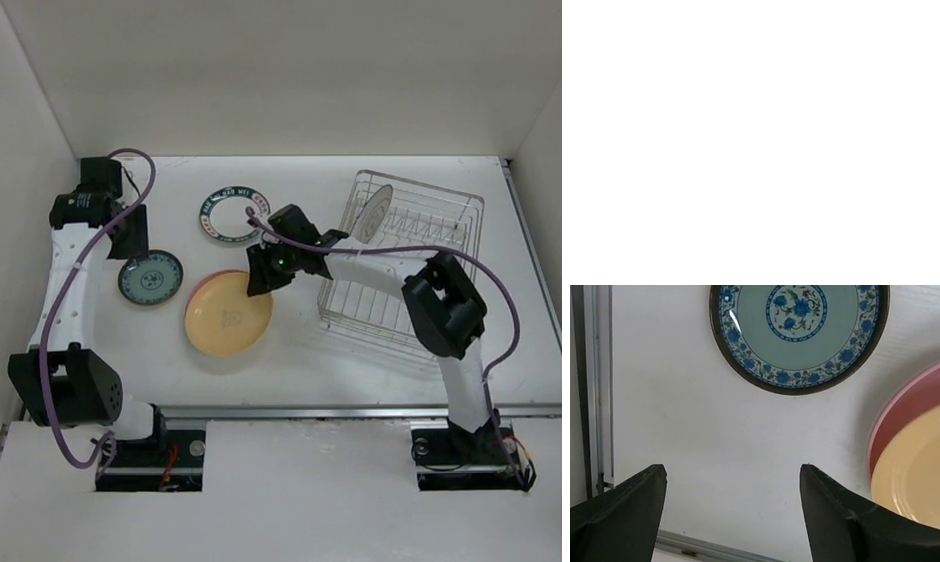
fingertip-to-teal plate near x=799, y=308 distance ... 19.6 cm.
